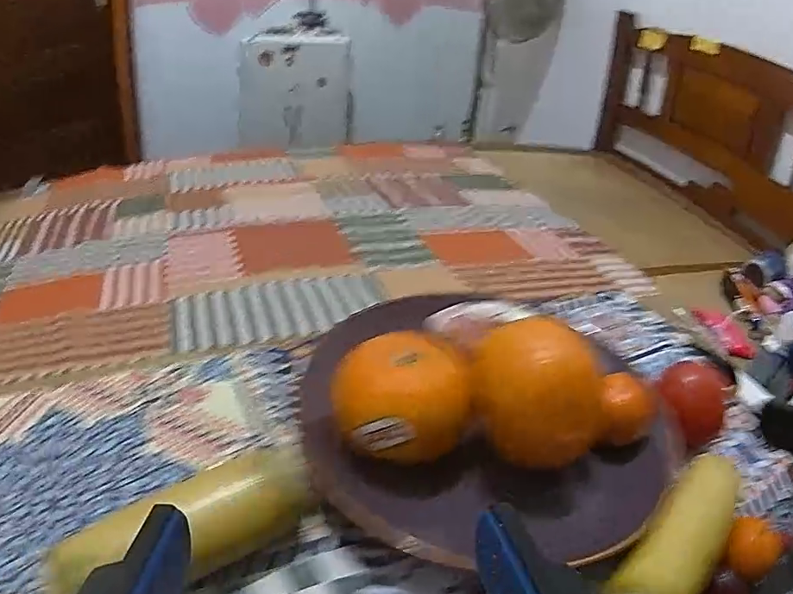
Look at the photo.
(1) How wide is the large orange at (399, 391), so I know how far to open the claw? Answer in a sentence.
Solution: The span of the large orange at (399, 391) from edge to edge is 58 millimeters.
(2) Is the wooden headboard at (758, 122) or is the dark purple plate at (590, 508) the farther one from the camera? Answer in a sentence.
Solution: Between the wooden headboard at (758, 122) and the dark purple plate at (590, 508), the one lying at greater depth is the wooden headboard.
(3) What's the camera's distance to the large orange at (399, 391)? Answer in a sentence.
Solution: The large orange at (399, 391) has a depth from the camera of 213 millimeters.
